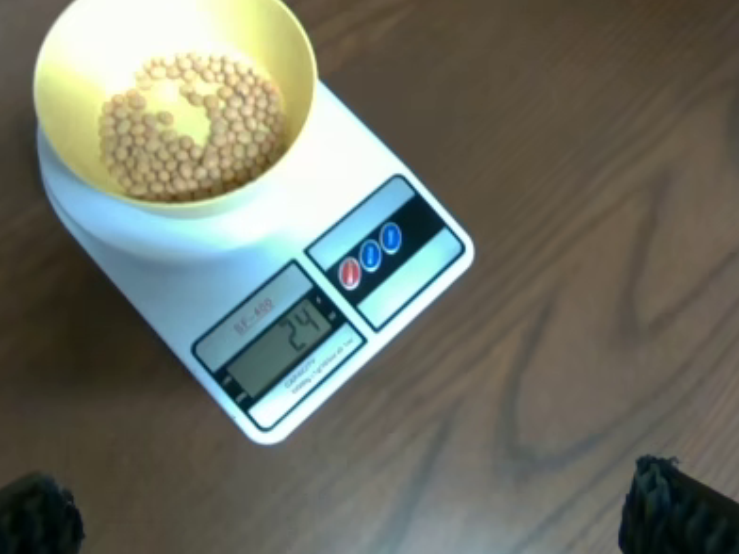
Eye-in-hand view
> Next target the pale-yellow bowl at (172, 8): what gripper-frame move gets the fingertips there?
8.5 cm to the left, 6.5 cm up and 24.8 cm forward to get there.
> Is the white scale at (274, 311) on the gripper's right or left side?
Left.
> Would the hand remain short of the white scale at (274, 311) following a 11 cm forward move along its axis?
Yes
